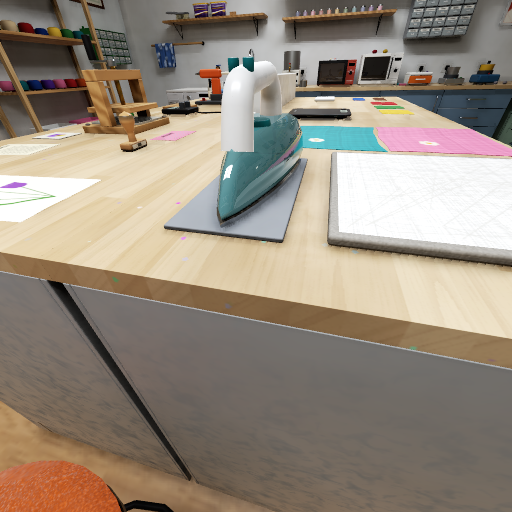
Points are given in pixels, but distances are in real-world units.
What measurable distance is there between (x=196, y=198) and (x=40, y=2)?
3488 mm

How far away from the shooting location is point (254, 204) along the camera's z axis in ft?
0.966

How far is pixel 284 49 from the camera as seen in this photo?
2891mm

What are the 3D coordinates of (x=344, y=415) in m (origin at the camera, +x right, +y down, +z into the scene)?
(0.097, 0.175, 0.270)

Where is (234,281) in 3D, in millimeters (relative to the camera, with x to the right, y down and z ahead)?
(-18, 21, 206)

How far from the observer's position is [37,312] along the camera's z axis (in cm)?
31.2

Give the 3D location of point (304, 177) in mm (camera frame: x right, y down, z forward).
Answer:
(79, -128, 402)

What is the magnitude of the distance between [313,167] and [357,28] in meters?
3.312

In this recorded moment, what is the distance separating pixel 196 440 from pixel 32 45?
11.264ft

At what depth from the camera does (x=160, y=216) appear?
11.94 inches

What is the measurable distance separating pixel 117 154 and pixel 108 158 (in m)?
0.032

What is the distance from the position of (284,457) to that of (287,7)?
3.799 metres

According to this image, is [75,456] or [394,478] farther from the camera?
[75,456]

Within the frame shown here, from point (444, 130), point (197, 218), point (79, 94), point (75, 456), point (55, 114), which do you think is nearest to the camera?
point (197, 218)

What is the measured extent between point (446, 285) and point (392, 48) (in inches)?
141.67

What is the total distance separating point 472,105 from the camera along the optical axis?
230.2 cm

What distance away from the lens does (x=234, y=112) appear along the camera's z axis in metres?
0.250

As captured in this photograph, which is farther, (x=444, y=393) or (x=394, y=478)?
(x=394, y=478)

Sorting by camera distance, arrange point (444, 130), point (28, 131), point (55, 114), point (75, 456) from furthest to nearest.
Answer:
point (55, 114) → point (28, 131) → point (75, 456) → point (444, 130)

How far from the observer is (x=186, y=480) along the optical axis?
75.7 cm

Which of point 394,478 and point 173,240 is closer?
point 173,240

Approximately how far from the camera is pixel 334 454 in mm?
342

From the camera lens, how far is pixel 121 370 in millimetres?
357
